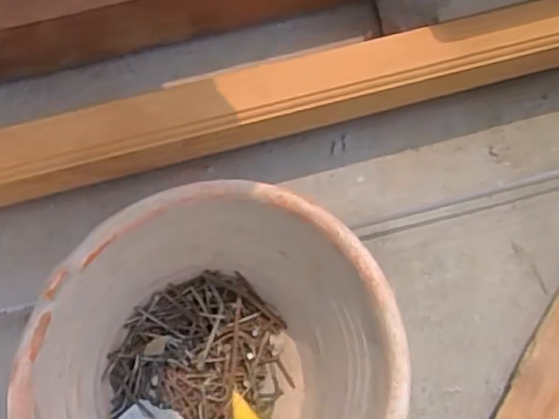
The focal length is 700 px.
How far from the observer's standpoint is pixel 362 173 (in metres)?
0.760

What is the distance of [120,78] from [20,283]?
0.830 ft

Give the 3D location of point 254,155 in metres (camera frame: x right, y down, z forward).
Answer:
(-0.028, -0.059, 0.759)

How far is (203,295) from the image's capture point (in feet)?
2.216

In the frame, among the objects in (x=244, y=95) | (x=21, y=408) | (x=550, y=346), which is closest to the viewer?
(x=21, y=408)

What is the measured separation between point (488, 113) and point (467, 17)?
17.7cm

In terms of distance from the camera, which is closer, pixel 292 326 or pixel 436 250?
pixel 292 326

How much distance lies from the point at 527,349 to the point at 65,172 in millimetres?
477

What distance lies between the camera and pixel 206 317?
67.2 cm

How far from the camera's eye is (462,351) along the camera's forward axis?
2.349 feet

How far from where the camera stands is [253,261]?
2.116 ft

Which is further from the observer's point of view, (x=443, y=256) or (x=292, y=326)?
(x=443, y=256)

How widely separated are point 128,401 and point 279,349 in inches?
5.95

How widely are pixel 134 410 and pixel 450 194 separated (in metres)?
0.394

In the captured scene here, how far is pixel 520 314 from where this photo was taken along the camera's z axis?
74.9 centimetres

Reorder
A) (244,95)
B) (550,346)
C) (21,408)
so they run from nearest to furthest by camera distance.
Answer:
(21,408) → (244,95) → (550,346)

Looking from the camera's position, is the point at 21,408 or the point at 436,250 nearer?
the point at 21,408

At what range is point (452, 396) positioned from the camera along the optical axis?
71.1cm

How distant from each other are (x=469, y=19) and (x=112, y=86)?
38.0 centimetres

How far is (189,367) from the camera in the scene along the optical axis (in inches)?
26.15

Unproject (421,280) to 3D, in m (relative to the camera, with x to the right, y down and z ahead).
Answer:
(0.141, 0.071, 0.730)

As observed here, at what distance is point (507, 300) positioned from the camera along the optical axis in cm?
75.0

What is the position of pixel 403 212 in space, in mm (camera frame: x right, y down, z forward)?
(127, 2, 751)
